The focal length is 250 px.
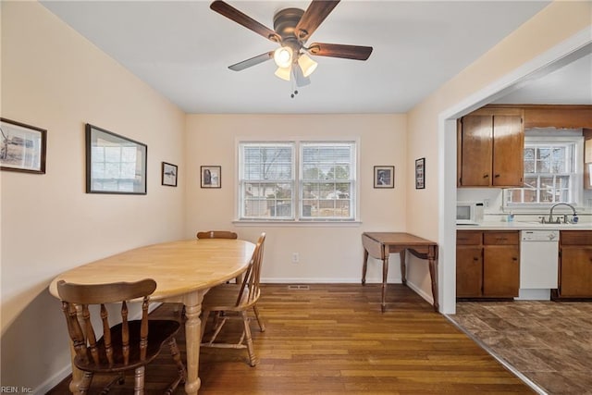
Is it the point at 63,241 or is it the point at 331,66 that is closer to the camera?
the point at 63,241

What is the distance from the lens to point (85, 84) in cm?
185

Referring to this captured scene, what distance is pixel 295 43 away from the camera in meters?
1.58

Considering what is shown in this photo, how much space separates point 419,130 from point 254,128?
7.16ft

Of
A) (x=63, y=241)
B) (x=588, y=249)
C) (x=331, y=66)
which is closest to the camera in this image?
(x=63, y=241)

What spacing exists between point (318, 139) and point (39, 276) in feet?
9.95

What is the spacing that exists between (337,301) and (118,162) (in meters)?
2.64

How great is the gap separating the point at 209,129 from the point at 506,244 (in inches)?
157

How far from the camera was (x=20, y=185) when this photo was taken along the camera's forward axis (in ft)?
4.61

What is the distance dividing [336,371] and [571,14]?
2598 millimetres

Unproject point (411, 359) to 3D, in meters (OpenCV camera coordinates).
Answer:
(0.87, 1.23, 1.89)

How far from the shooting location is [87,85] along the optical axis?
1861 mm

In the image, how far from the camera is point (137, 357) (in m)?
1.24

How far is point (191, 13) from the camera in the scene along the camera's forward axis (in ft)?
5.21

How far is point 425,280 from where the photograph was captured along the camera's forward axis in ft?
9.77

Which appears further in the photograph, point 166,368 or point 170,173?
point 170,173

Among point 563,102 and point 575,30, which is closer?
point 575,30

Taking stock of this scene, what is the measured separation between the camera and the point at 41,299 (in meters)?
1.52

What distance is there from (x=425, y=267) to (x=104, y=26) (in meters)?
3.72

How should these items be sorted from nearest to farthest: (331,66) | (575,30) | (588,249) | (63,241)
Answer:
(575,30) → (63,241) → (331,66) → (588,249)

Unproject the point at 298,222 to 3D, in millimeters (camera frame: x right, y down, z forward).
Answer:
(33, 351, 3500)

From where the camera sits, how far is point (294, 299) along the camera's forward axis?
2.96m

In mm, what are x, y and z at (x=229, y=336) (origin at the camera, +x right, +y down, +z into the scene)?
(-589, 1236, 2217)
